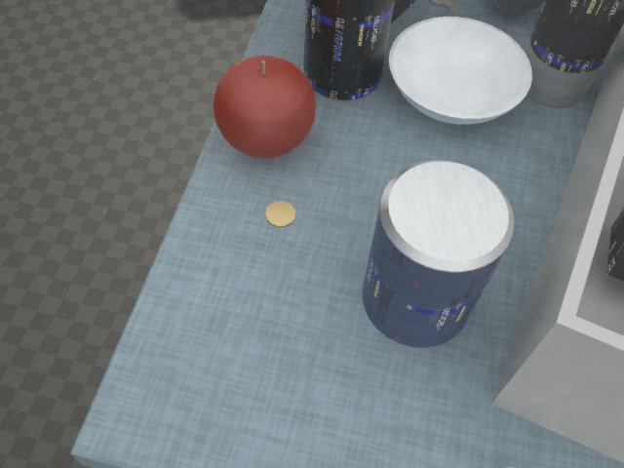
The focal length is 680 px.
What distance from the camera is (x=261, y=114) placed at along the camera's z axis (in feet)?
1.549

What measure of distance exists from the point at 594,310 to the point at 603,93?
190 millimetres

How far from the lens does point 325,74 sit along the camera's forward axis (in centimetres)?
53.8

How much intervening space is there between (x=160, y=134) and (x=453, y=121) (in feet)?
3.335

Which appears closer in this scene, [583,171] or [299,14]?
[583,171]

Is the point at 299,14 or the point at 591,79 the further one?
the point at 299,14

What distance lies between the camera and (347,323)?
45.4 cm

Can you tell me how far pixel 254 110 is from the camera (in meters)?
0.472

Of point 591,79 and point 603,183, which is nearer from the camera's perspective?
point 603,183

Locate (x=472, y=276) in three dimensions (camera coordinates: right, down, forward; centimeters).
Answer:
(8.6, 2.3, 36.5)

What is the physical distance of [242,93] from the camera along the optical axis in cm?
47.4

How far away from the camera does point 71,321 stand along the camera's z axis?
1.199m

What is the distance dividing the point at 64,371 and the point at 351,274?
0.834 m

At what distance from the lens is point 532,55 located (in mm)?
546

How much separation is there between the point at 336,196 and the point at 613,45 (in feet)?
1.003

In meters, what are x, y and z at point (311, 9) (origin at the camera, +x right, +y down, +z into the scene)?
(0.000, -0.165, 0.500)

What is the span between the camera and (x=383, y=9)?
490mm

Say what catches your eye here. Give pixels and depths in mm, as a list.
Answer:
- bowl [459,69]: 581 mm
- coin [280,214]: 497 mm
- can [434,251]: 358 mm
